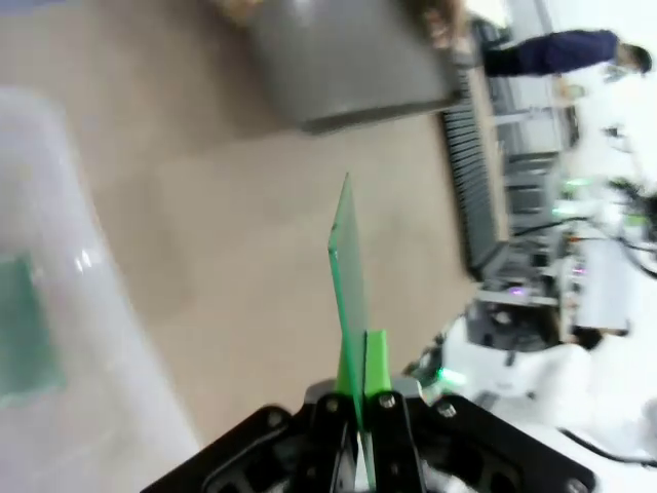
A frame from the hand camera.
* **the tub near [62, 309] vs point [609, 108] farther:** point [609, 108]
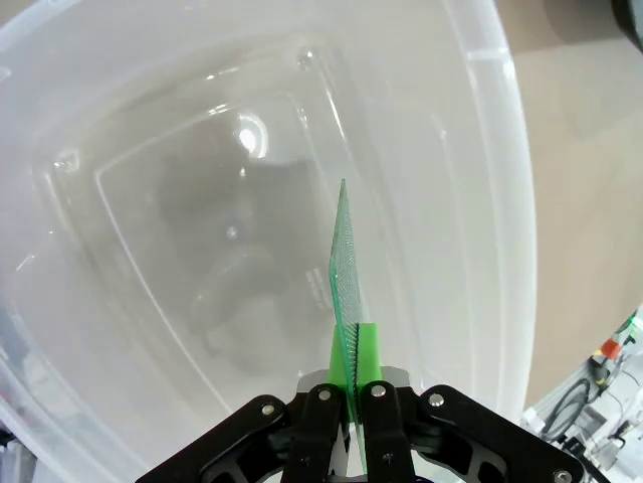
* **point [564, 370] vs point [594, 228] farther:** point [564, 370]
